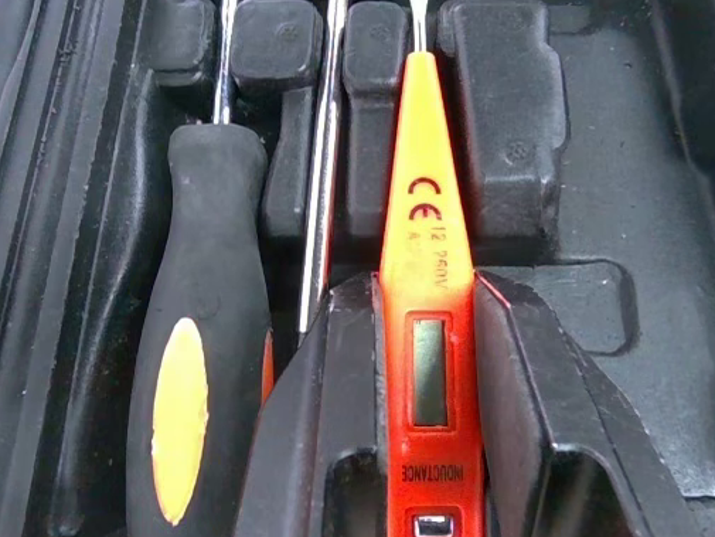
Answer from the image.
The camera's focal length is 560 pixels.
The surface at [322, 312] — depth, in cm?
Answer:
Approximately 8.5cm
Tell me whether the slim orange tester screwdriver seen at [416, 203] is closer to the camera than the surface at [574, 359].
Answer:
No
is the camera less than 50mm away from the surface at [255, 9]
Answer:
No
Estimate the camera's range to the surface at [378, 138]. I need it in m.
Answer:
Approximately 0.106m
